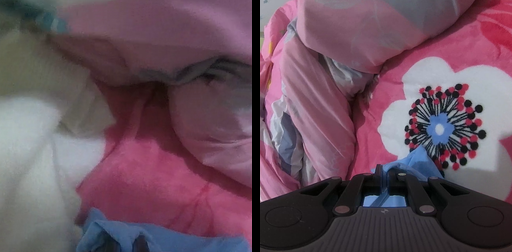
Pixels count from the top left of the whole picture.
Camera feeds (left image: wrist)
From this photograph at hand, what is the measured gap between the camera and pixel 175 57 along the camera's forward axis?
20.7 cm

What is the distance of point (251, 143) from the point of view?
0.821 feet

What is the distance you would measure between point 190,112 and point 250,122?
0.167 ft

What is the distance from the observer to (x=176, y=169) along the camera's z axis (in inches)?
10.36

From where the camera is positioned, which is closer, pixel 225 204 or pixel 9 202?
pixel 9 202

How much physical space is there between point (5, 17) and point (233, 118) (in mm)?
182

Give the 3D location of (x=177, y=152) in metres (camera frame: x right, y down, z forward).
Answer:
(0.048, 0.024, 0.272)

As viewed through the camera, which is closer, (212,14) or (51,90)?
(212,14)

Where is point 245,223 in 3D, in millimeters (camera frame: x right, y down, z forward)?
(126, 99, 279)

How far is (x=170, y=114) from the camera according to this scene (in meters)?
0.27

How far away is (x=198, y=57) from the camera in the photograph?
201 mm

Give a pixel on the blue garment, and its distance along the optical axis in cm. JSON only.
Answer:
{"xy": [177, 244], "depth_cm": 21.3}

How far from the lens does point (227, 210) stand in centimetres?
27.4

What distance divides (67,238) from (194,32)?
0.430 ft

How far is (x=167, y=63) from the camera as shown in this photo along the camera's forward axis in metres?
0.21

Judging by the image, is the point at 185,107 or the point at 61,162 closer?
the point at 61,162

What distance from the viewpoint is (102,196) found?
0.695 feet

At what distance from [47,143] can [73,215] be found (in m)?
0.05
